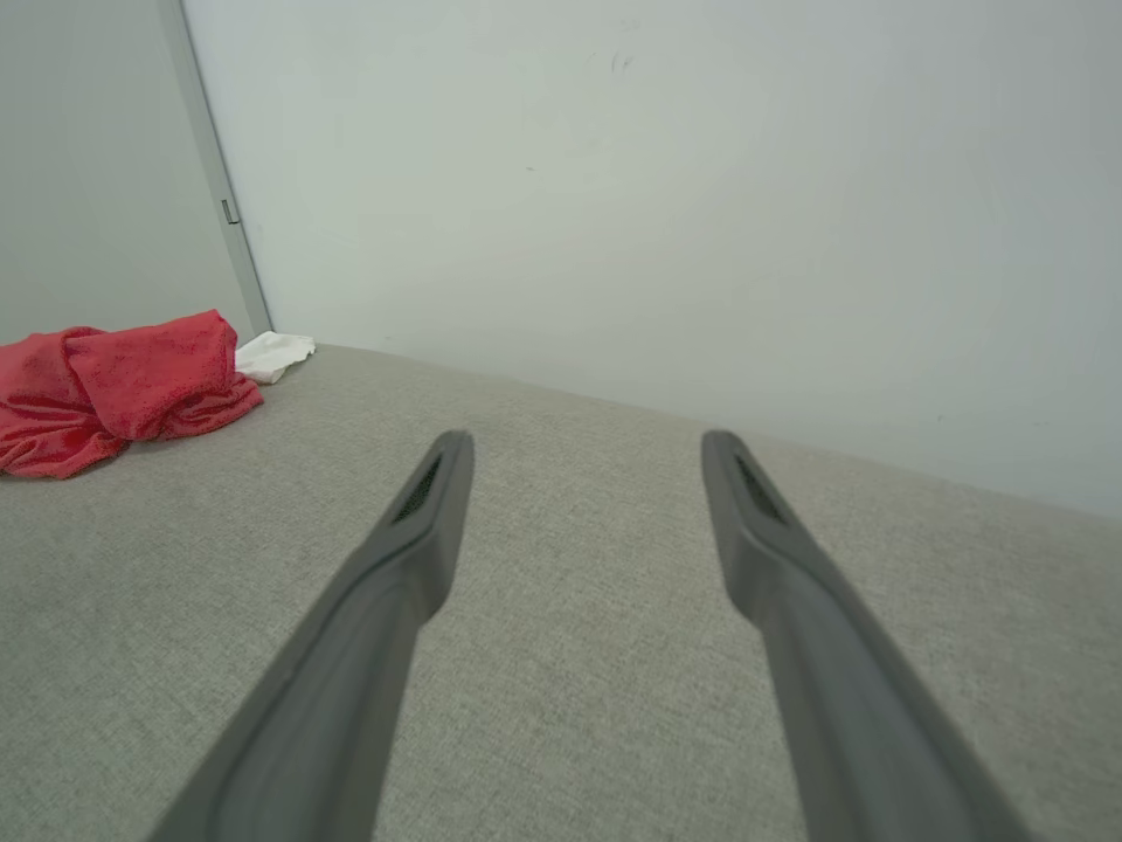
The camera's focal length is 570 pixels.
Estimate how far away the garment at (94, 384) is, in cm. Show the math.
Real size: about 8.6 cm
Opposite edges: (77, 328), (115, 454)
Apparent size = sqrt((115 - 77)^2 + (454 - 328)^2) = 132 px
Distance = focal length * real size / apparent size = 570 * 8.6 / 132 = 37.1 cm
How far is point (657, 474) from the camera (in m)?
0.342
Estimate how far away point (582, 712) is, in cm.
20.1
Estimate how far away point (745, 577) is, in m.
0.083
